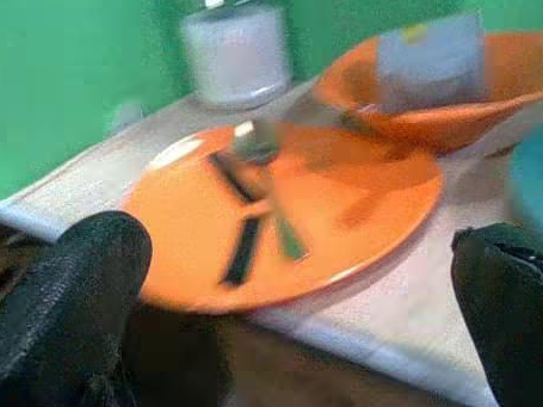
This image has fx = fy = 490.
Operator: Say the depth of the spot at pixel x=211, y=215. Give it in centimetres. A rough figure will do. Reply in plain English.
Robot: In this image, the depth of the spot at pixel x=211, y=215 is roughly 33 cm.
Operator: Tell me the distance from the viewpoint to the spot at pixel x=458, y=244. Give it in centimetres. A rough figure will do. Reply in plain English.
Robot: The range from the camera to the spot at pixel x=458, y=244 is 10 cm.
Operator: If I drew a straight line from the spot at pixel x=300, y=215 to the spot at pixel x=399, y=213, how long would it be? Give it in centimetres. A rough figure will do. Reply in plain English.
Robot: Straight-line distance, the spot at pixel x=300, y=215 to the spot at pixel x=399, y=213: 6 cm.
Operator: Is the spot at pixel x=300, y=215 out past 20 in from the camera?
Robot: no
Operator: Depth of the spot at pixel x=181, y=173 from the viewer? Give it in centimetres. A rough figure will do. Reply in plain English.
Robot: Along the camera's viewing axis, the spot at pixel x=181, y=173 is 38 cm out.
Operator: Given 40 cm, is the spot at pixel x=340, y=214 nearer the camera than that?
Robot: yes
